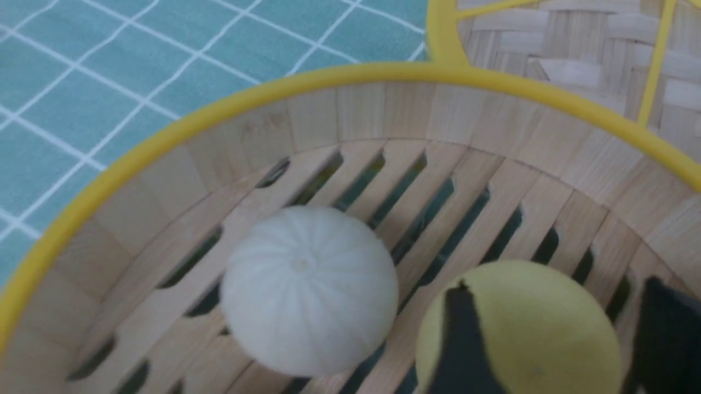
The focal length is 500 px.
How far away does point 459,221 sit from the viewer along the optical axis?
0.617ft

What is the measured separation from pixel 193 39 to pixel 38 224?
0.133m

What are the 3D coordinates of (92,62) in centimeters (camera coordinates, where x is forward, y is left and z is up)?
(28.6, 15.3, 8.2)

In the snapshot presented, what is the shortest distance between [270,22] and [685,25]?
0.218 metres

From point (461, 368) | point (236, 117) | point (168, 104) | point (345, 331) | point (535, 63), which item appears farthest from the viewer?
point (168, 104)

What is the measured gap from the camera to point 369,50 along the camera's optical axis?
0.275 meters

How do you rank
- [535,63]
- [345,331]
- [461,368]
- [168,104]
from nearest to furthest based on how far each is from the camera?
[461,368], [345,331], [535,63], [168,104]

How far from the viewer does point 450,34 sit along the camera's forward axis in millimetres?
243

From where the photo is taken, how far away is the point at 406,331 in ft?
0.553

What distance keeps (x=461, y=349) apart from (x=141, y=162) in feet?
0.425

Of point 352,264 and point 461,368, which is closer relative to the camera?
point 461,368

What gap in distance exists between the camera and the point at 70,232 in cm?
16.3

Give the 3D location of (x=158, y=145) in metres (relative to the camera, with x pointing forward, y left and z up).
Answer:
(0.171, 0.069, 0.021)

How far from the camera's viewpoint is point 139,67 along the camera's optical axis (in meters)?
0.281

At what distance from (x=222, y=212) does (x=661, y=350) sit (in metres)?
0.150

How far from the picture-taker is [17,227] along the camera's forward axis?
8.97 inches

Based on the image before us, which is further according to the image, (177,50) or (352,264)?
(177,50)

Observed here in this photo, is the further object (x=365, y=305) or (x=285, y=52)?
(x=285, y=52)

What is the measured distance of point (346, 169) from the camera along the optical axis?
192 millimetres

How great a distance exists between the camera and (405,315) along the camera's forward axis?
0.171m

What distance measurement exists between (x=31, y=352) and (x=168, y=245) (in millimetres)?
55

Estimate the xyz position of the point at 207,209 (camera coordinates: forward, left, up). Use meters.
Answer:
(0.195, 0.060, -0.001)

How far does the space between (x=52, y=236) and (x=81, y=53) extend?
17.6 centimetres
